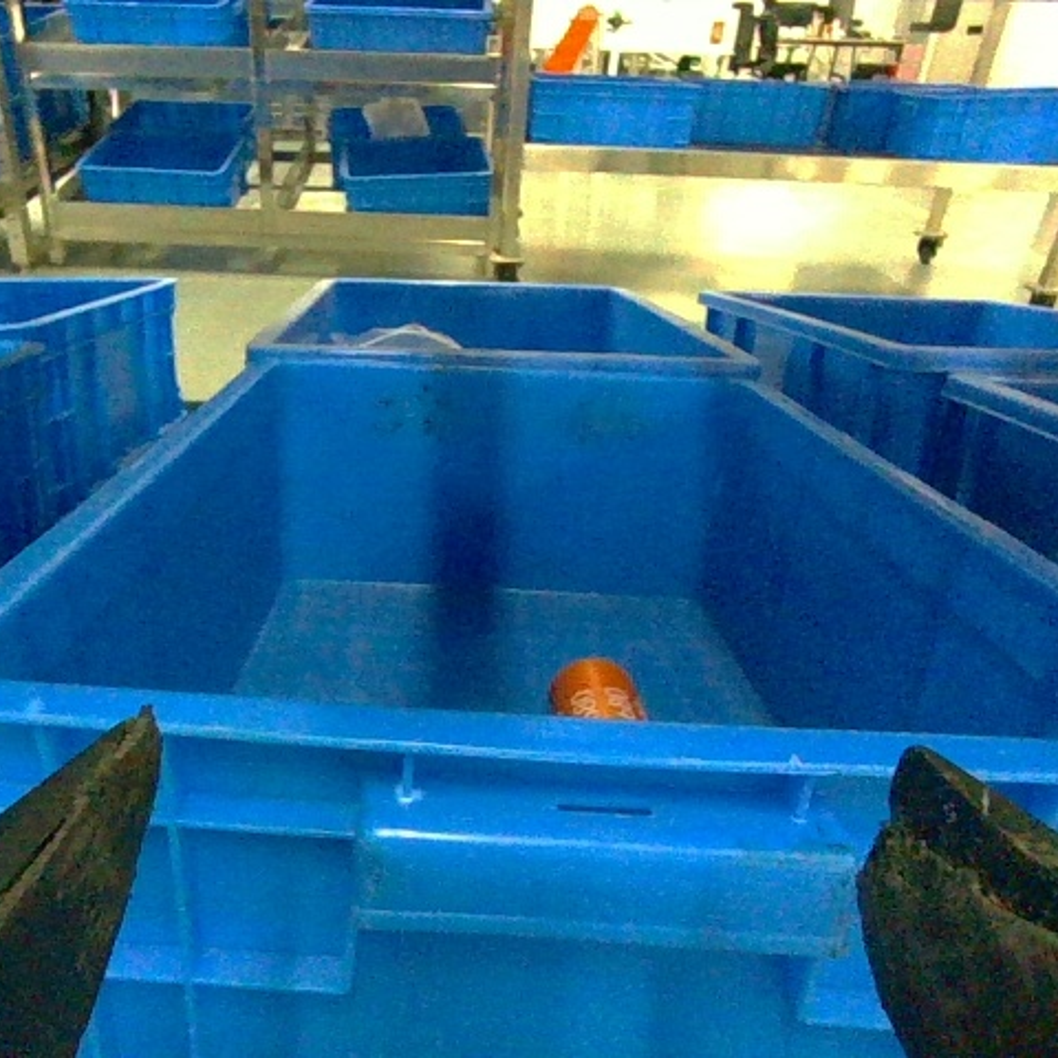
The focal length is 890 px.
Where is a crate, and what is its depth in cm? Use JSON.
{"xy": [344, 627], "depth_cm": 56.1}
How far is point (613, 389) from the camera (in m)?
0.566
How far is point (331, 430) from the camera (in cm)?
57.9
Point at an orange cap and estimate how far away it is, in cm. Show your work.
Location: (591, 688)
Edge pixels: (552, 685), (638, 690)
Size in pixels = √((638 − 552)² + (690 − 685)²) = 86 px
True size ≈ 4.3 cm
Distance from the camera = focal length × true size ÷ size in pixels = 890 × 4.3 ÷ 86 = 44.5 cm
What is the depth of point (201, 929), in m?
0.210
